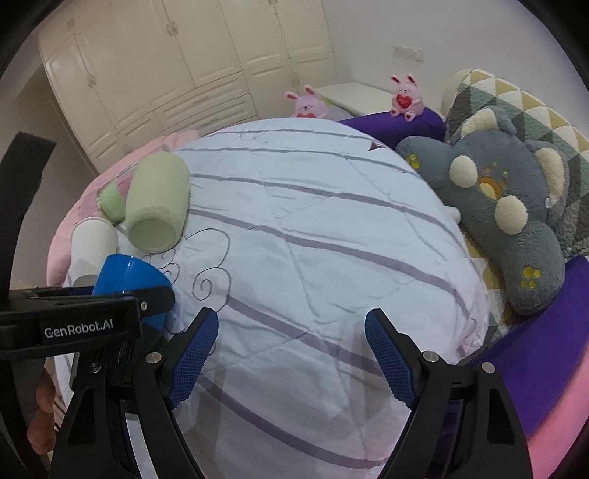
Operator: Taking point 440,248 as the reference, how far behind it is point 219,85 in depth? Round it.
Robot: 124 centimetres behind.
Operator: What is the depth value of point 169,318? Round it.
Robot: Around 16 centimetres.
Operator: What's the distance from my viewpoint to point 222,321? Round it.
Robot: Depth: 15 centimetres.
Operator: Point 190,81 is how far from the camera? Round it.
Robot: 128 centimetres.
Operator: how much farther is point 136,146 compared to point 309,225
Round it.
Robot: About 130 centimetres further away.
